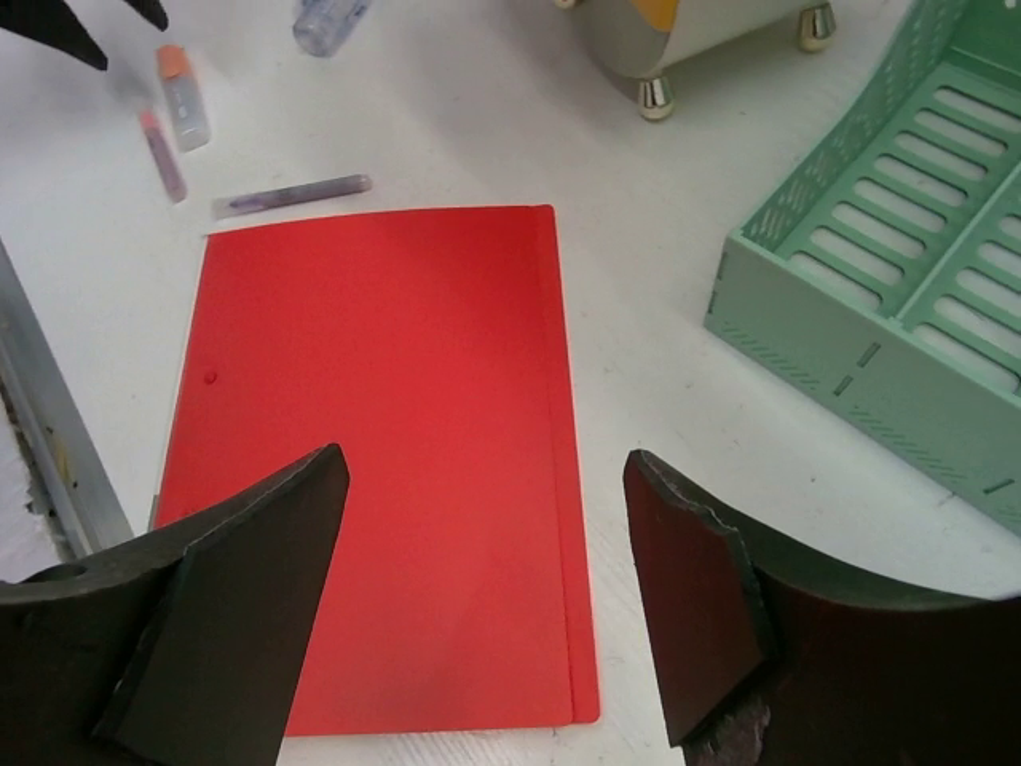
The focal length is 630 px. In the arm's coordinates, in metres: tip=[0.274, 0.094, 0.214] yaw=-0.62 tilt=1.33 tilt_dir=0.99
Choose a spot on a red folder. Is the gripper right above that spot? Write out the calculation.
Red folder: pixel (399, 335)
Going straight down, the gripper lands at: (546, 582)
Offset right in the image ~ -0.089 m
Offset up in the image ~ 0.149 m
Image right, in the arm's axes = (cos(yaw), sin(yaw)) = (cos(-0.62), sin(-0.62)) = (0.814, -0.581)
Image up, in the arm's axes = (-sin(yaw), cos(yaw)) = (0.581, 0.814)
Move = offset right * image right + offset up * image up = -0.089 * (0.814, -0.581) + 0.149 * (0.581, 0.814) = (0.014, 0.173) m
Goal = tip + move = (0.274, 0.094) + (0.014, 0.173) = (0.288, 0.267) m
Distance to move = sqrt(0.014**2 + 0.173**2) = 0.174 m
Lined up (within 0.02 m)? 0.174 >= 0.02, so no
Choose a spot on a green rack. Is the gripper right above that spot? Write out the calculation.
Green rack: pixel (870, 283)
Going straight down, the gripper lands at: (546, 582)
Offset right in the image ~ 0.193 m
Offset up in the image ~ 0.165 m
Image right, in the arm's axes = (cos(yaw), sin(yaw)) = (cos(-0.62), sin(-0.62)) = (0.814, -0.581)
Image up, in the arm's axes = (-sin(yaw), cos(yaw)) = (0.581, 0.814)
Move = offset right * image right + offset up * image up = 0.193 * (0.814, -0.581) + 0.165 * (0.581, 0.814) = (0.253, 0.022) m
Goal = tip + move = (0.274, 0.094) + (0.253, 0.022) = (0.527, 0.116) m
Distance to move = sqrt(0.253**2 + 0.022**2) = 0.254 m
Lined up (within 0.02 m)? 0.254 >= 0.02, so no
